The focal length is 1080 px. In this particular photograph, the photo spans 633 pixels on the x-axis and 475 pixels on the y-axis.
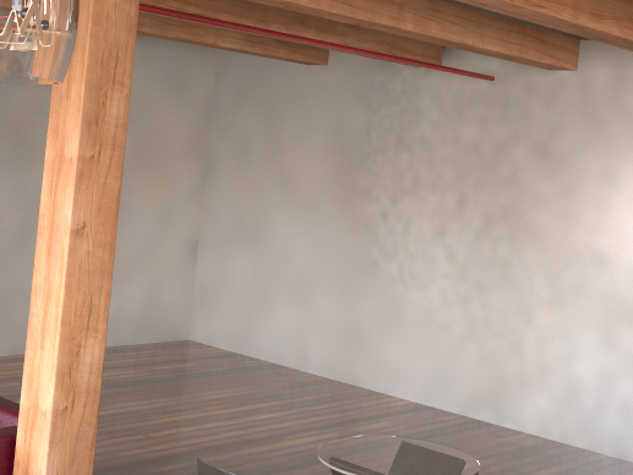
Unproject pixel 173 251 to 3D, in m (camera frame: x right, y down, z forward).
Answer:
(-1.57, 0.14, 12.14)

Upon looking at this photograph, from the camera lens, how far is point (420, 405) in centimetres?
1010

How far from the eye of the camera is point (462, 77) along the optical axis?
388 inches

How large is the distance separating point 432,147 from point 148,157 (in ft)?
10.9

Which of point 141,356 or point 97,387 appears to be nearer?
point 97,387

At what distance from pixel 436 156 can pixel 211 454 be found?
3.58 m

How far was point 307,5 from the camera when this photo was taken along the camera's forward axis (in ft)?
21.8

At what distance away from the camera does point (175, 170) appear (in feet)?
39.4

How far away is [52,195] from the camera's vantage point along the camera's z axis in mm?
5745

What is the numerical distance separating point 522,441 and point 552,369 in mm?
651

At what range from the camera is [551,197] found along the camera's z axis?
920 cm

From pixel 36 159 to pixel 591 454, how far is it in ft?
19.3

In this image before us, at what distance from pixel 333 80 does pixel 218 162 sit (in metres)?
1.89

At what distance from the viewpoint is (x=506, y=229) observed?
9.53 meters

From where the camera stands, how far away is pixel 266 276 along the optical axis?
11.6 meters

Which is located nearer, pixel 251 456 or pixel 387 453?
pixel 387 453

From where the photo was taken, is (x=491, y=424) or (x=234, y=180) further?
(x=234, y=180)

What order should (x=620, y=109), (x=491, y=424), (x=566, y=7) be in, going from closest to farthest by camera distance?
(x=566, y=7), (x=620, y=109), (x=491, y=424)

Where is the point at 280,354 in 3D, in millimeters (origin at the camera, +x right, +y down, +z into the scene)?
(-359, 1200, 11463)

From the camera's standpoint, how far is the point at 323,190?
36.3 ft

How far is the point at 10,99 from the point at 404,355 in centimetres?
446

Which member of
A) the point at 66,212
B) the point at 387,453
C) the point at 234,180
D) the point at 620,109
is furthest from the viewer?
the point at 234,180

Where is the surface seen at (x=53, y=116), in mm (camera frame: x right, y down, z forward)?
(-1374, -635, 5757)
